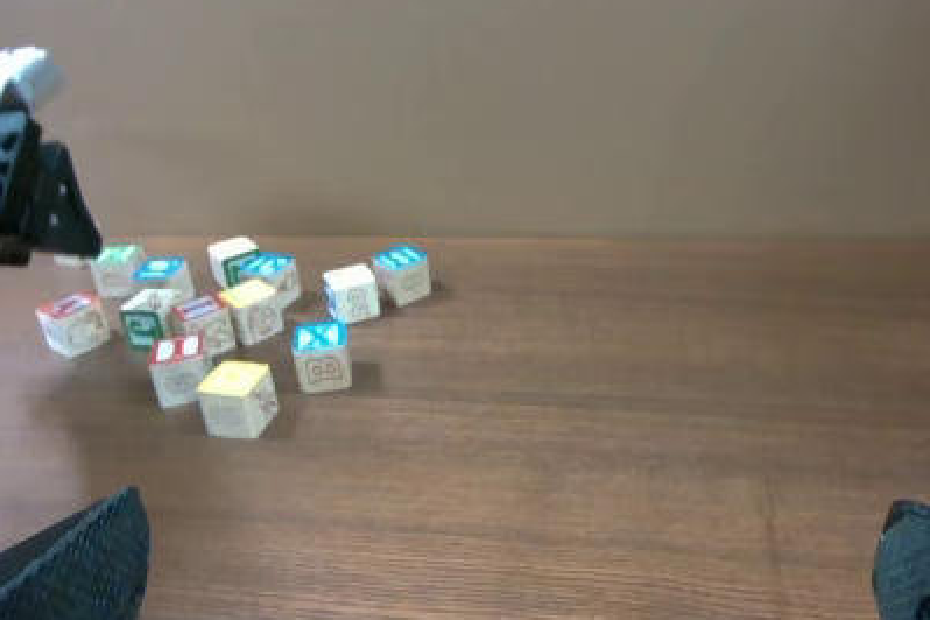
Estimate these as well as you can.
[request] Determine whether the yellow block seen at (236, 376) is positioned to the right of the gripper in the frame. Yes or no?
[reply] no
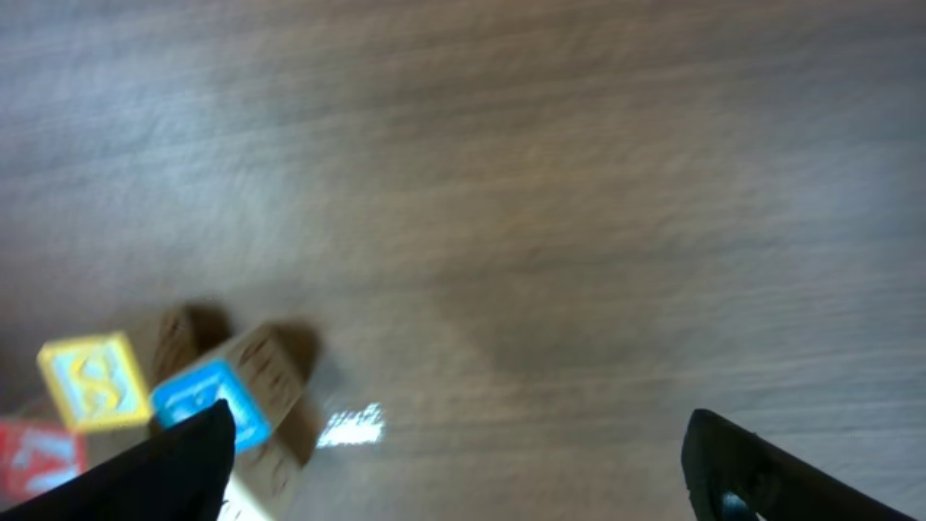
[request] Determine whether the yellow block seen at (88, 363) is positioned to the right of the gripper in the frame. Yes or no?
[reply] no
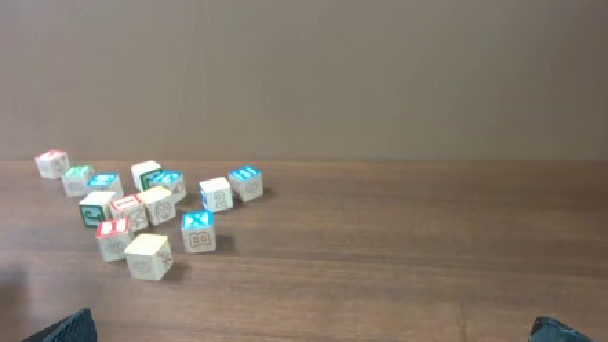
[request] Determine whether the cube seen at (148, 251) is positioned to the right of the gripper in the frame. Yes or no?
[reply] no
